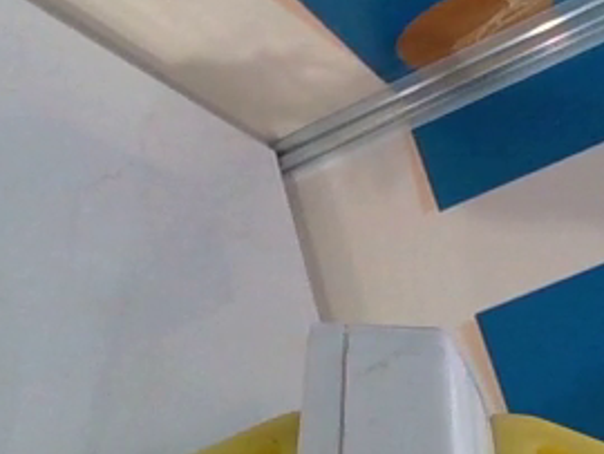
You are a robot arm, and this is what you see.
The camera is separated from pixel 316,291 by 90.3 centimetres.
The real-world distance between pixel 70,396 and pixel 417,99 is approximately 52.6 centimetres.
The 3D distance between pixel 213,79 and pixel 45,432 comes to 41.4 centimetres.
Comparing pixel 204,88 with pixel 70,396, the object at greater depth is pixel 204,88.
